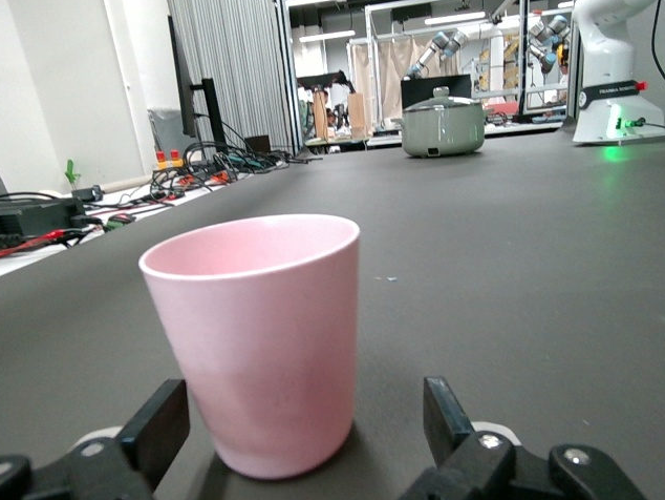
Can you tell how far the cup seen at (259, 344) is from the camera?
(A) 18cm
(B) 7cm
(C) 5cm
(D) 11cm
(D)
Does the surface at (59, 213) lie farther from the camera than the surface at (210, 431)?
(A) No
(B) Yes
(B)
How far from the camera would you say the surface at (334, 453) is?
(A) 7cm
(B) 15cm
(C) 11cm
(B)
dist the cup seen at (259, 344) to the surface at (210, 431)?
(A) 3cm
(B) 5cm
(B)
At what distance from the camera does the surface at (327, 270) appear?
(A) 12cm
(B) 21cm
(C) 37cm
(D) 64cm
(A)
